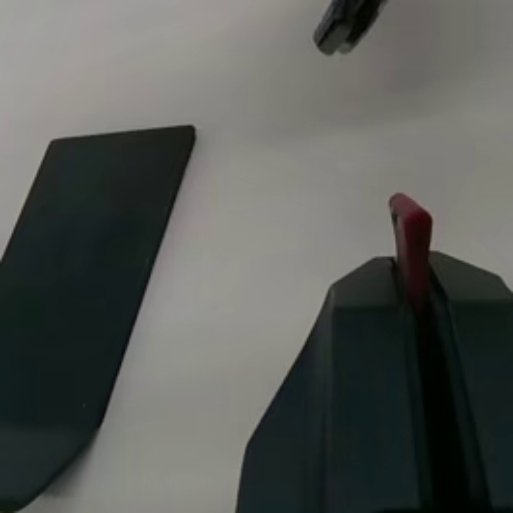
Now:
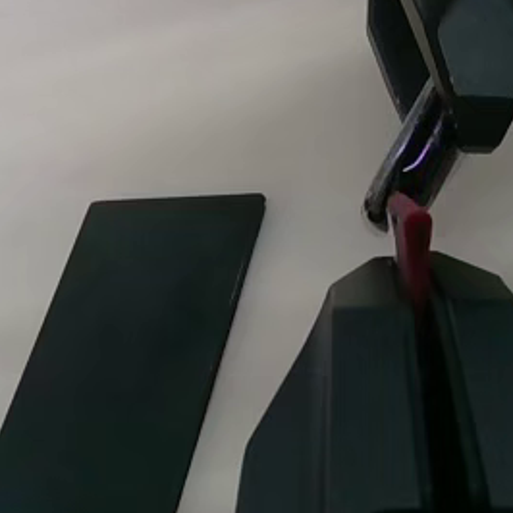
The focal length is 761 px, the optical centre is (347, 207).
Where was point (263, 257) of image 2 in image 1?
[191, 176]
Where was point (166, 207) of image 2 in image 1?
[113, 141]
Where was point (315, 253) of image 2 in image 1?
[233, 170]
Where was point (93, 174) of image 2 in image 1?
[53, 119]
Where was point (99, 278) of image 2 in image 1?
[57, 201]
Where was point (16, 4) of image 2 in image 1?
out of view
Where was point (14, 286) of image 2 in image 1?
out of view
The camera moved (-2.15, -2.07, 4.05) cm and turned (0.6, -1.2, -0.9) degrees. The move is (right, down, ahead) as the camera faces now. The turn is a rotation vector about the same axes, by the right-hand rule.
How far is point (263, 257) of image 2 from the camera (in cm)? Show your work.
In image 1: (191, 176)
Lens distortion: small
With the camera's turn undone = (191, 176) rotated by (-0.6, 1.2, 0.9) degrees = (208, 182)
Disparity in y = 182 - 257 = -75 px
Pixels from centre = 182 - 207 = -25 px
Depth = (focal length * move down - pixels from centre * move ahead) / disparity = (761 * (-2.07) - (-25) * 4.05) / (-75) = (-1575.27 - (-101.25)) / (-75) = -1474.02 / (-75) = 19.7 cm
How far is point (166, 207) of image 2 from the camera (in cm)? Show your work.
In image 1: (113, 141)
Lens distortion: small
With the camera's turn undone = (113, 141) rotated by (-0.6, 1.2, 0.9) degrees = (132, 146)
Disparity in y = 146 - 207 = -61 px
Pixels from centre = 146 - 207 = -61 px
Depth = (focal length * move down - pixels from centre * move ahead) / disparity = (761 * (-2.07) - (-61) * 4.05) / (-61) = (-1575.27 - (-247.05)) / (-61) = -1328.22 / (-61) = 21.8 cm
